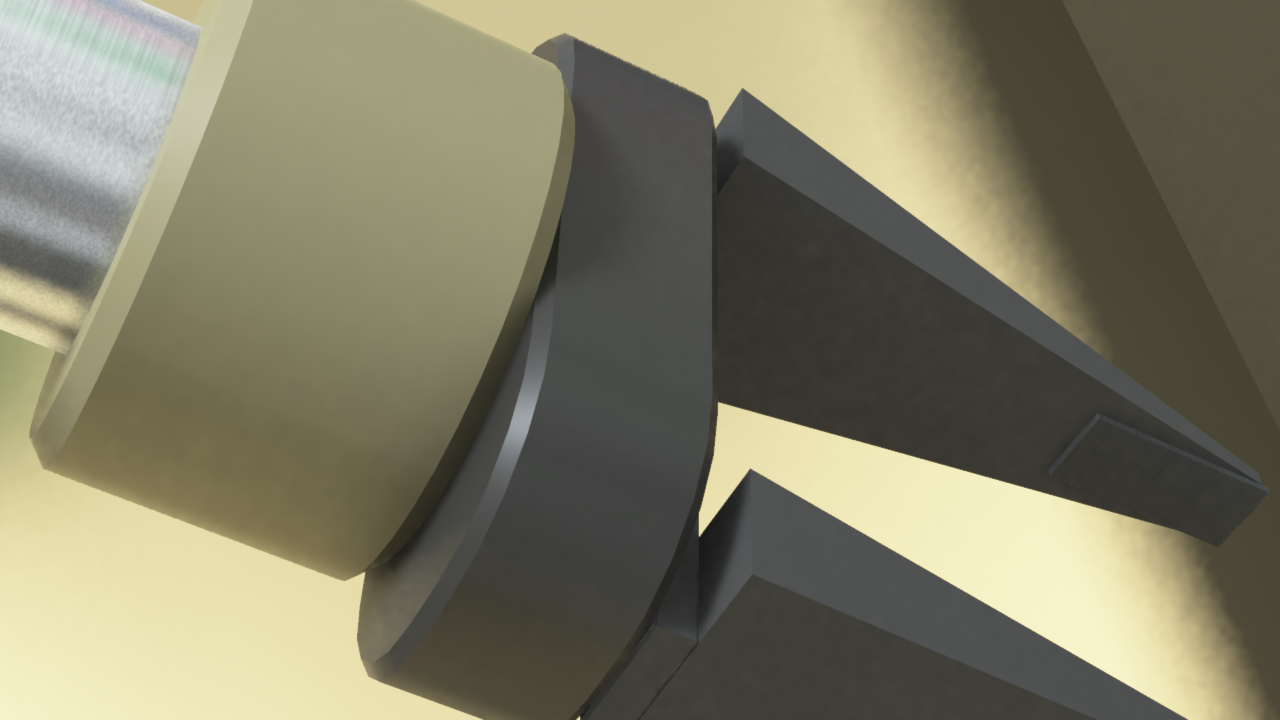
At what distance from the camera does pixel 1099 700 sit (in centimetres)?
28.8

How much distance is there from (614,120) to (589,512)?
0.067 m

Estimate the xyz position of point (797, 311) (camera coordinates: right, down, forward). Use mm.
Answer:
(23, -7, 341)

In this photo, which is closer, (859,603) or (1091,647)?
(859,603)

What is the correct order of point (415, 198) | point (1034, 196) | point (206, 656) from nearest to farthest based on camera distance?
1. point (415, 198)
2. point (206, 656)
3. point (1034, 196)

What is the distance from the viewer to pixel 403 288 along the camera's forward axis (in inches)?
10.37

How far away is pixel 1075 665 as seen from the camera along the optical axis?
0.290 m

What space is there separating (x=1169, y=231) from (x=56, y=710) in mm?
269

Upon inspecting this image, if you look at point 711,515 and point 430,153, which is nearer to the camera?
point 430,153

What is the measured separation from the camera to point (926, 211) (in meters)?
0.539

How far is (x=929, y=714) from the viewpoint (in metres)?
0.280

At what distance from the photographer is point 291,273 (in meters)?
0.260

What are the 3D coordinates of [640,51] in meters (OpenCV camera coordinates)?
(0.000, -0.077, 0.575)

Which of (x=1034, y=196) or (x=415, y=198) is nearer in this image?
(x=415, y=198)

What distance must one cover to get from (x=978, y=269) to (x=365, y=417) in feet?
0.384

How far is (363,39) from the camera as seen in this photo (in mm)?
272

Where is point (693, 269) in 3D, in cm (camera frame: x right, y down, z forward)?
(0.7, -1.1, 28.8)

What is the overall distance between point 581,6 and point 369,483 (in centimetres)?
33.2

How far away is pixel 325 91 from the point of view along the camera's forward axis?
0.867 ft

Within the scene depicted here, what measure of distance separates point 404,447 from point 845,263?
0.091m

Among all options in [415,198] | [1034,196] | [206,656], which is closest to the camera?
[415,198]

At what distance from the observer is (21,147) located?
0.868 ft

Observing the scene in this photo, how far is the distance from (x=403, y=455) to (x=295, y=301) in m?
0.023
